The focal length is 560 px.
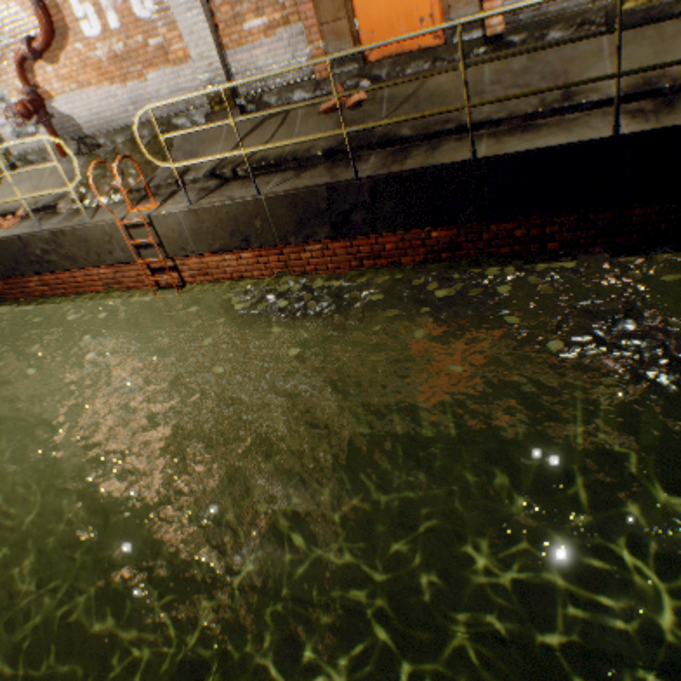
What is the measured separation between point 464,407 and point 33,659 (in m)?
7.70

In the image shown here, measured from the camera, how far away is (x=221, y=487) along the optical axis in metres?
9.52

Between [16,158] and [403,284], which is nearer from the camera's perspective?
[403,284]

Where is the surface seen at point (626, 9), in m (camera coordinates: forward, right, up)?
(6.51, 3.13, 3.70)

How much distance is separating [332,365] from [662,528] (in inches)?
179

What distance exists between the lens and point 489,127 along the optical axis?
640cm

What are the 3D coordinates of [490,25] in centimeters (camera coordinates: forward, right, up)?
(687, 178, 383)

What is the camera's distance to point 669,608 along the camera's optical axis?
7.05 meters

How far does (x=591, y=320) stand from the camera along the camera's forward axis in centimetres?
682

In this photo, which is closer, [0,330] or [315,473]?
[315,473]

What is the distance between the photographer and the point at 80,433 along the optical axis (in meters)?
11.0

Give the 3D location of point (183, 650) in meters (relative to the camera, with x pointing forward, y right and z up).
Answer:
(7.94, -2.29, -4.44)

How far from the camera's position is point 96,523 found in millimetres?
9822

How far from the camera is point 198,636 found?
26.2 feet

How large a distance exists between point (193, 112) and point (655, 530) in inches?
338

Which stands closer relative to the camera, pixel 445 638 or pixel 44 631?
pixel 445 638

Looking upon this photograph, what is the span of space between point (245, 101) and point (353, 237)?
3.15 meters

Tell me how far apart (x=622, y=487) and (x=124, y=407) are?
820cm

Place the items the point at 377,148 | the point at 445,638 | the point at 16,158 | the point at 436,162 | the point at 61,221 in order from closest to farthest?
the point at 436,162
the point at 377,148
the point at 445,638
the point at 61,221
the point at 16,158

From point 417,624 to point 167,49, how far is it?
8837 mm

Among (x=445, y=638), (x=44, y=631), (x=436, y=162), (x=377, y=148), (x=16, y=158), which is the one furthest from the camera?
(x=16, y=158)

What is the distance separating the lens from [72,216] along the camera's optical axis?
317 inches

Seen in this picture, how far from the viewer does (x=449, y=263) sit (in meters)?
6.70
